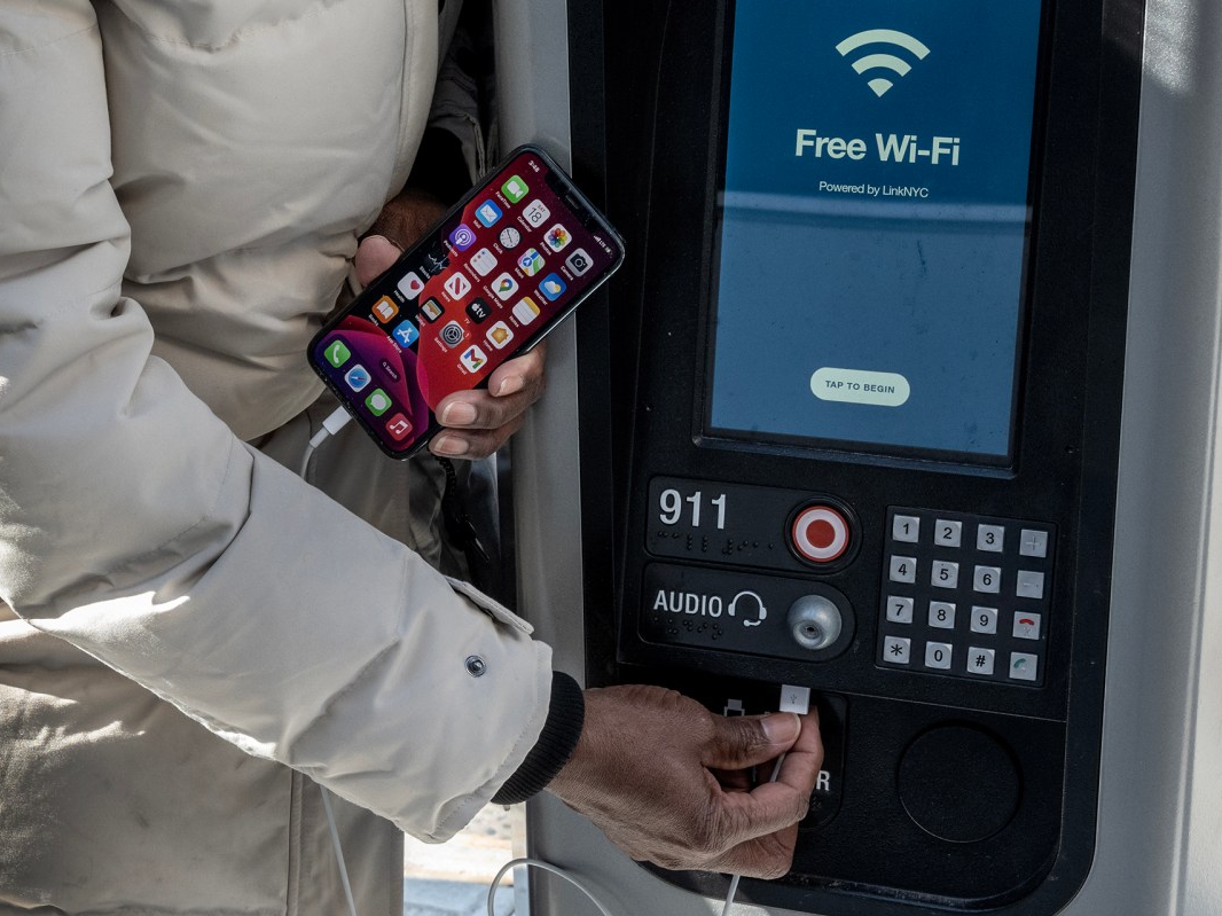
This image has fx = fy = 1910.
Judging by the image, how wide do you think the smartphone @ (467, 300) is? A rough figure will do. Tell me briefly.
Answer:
Looks like 8 cm.
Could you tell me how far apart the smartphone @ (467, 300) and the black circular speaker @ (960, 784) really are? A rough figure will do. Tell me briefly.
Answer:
I get 35 cm.
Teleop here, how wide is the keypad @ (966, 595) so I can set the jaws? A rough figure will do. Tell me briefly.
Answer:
I'd put it at 9 cm.
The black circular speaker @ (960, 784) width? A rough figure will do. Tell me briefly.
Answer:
Around 6 cm, I'd say.
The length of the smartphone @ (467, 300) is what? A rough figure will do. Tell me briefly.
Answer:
Around 16 cm, longest side.
